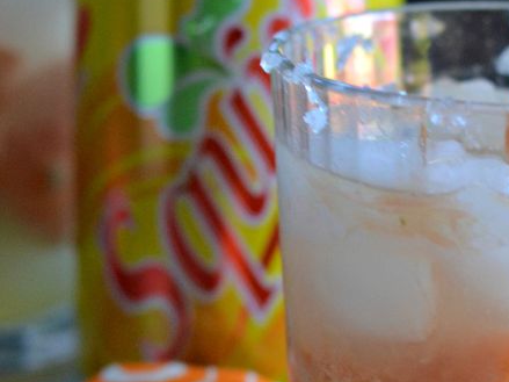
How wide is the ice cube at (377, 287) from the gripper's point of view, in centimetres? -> 2 centimetres
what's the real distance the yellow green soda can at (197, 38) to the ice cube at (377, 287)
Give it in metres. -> 0.13 metres
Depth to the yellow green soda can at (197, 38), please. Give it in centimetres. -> 53 centimetres
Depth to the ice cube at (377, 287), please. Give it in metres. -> 0.41 metres
